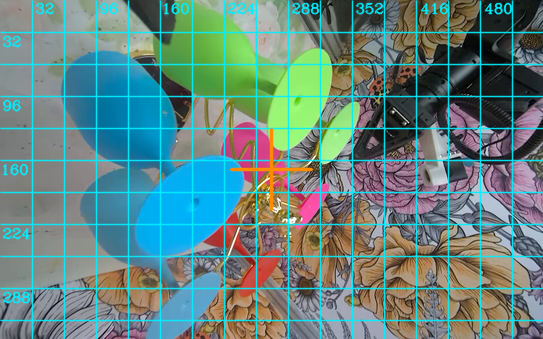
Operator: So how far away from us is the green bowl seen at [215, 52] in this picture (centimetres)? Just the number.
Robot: 20.0
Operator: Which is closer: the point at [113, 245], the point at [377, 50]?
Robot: point at [113, 245]
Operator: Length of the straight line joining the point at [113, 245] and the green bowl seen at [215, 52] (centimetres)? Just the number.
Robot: 21.9
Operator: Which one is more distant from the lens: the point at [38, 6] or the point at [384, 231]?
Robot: point at [384, 231]
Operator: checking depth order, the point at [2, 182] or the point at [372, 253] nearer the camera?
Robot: point at [2, 182]
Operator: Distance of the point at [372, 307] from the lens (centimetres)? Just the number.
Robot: 67.5
